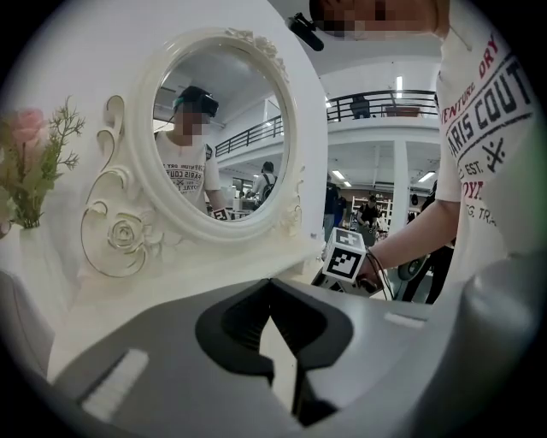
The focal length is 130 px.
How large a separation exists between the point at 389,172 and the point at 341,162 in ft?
5.75

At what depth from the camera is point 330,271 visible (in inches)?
8.78

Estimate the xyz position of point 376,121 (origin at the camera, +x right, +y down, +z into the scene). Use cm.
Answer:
(208.0, -190.4, 179.2)

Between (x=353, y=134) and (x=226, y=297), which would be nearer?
(x=226, y=297)

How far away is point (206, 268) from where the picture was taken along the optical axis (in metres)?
0.27

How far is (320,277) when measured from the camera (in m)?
0.31

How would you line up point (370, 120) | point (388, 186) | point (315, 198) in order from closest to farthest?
point (315, 198), point (370, 120), point (388, 186)

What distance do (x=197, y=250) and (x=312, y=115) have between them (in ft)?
2.76

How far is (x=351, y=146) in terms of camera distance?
244.3cm

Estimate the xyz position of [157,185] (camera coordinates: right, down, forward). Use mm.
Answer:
(-192, -54, 172)

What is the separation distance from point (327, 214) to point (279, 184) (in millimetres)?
2399

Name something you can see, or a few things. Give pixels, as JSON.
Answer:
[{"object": "oval mirror", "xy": [217, 128]}]

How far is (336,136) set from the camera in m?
2.43

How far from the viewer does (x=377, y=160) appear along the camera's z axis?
2.77m

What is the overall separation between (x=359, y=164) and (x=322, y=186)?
3778 mm

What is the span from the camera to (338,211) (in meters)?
2.66

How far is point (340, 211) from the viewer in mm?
2689

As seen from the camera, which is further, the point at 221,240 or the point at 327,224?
the point at 327,224
